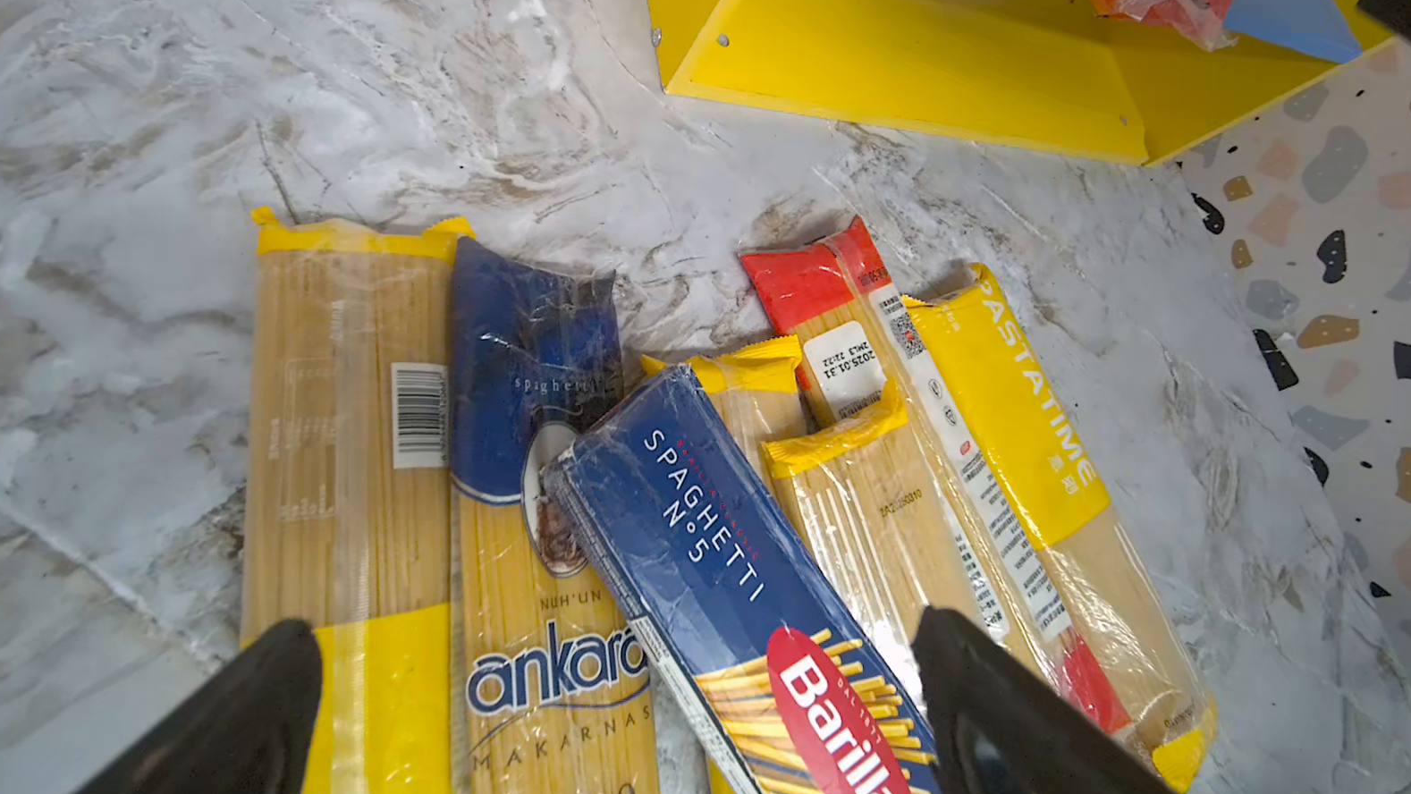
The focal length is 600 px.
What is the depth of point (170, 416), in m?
0.228
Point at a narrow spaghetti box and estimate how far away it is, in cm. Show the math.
Position in the image: (803, 713)
Opposite edges: (667, 684), (825, 578)
Apparent size = sqrt((825 - 667)**2 + (684 - 578)**2) = 190 px
Actual size ~ 7.5 cm
Depth = focal length * actual size / apparent size = 600 * 7.5 / 190 = 23.7 cm
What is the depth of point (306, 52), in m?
0.294
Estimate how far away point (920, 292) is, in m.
0.399
